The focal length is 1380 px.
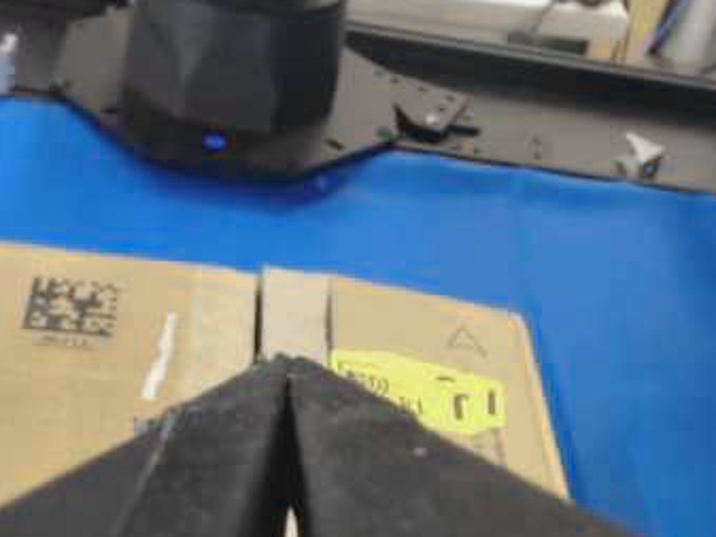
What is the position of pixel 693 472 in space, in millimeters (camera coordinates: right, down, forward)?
(153, 93, 634)

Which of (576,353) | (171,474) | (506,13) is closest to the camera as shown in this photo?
(171,474)

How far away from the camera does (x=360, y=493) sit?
94 mm

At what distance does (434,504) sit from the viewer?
9.0 cm

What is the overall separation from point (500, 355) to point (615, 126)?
1.534 ft

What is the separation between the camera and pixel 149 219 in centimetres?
72.0

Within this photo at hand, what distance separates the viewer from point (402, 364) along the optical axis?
472mm

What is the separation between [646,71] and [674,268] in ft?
0.789

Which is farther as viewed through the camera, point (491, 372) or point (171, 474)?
point (491, 372)

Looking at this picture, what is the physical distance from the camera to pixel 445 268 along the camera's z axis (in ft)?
2.412

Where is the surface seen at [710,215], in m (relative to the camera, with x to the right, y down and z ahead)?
(0.211, -0.031, 0.839)

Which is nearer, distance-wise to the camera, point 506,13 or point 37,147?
point 37,147

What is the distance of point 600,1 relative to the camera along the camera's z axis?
1.201 metres

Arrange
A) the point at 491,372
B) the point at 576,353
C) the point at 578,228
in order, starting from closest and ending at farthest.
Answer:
1. the point at 491,372
2. the point at 576,353
3. the point at 578,228

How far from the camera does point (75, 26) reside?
848 mm

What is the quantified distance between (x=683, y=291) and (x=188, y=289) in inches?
14.40

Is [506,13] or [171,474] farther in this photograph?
[506,13]

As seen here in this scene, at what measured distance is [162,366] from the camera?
44.7cm

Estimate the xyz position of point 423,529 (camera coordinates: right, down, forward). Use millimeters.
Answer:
(4, 16, 84)

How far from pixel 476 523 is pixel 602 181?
78.5cm

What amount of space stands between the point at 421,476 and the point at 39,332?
368mm

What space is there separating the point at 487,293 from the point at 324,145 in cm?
13.5

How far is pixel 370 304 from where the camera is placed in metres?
0.496
